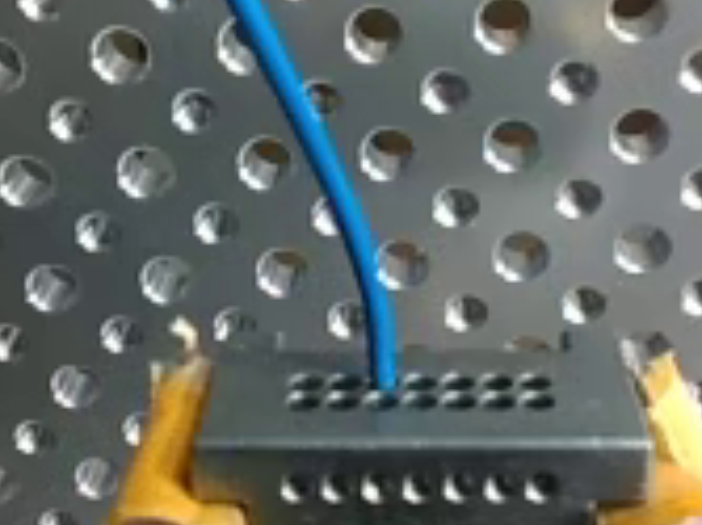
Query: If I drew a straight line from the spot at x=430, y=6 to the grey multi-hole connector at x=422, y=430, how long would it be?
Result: about 97 mm
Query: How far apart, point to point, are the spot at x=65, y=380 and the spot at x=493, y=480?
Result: about 137 mm
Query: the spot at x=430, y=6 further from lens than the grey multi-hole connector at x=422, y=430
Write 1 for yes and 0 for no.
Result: 1
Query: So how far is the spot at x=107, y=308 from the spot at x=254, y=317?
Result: about 25 mm
